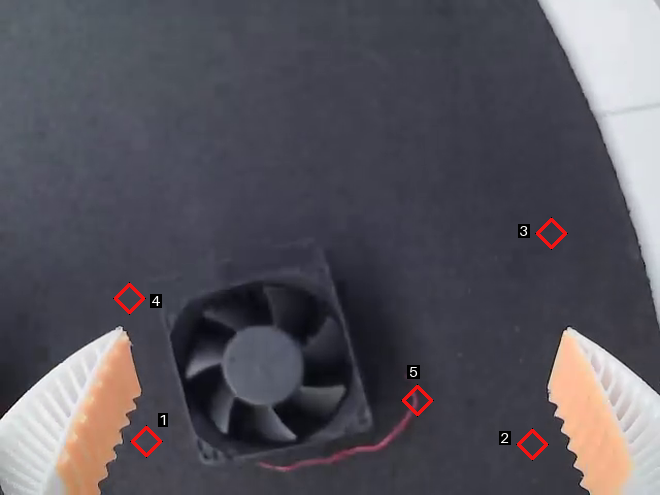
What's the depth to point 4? 13 in, roughly.
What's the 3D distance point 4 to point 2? roughly 10 in
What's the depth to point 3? That's 13 in.
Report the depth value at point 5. 12 in.
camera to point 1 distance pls Roughly 12 in from the viewpoint.
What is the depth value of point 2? The depth is 12 in.
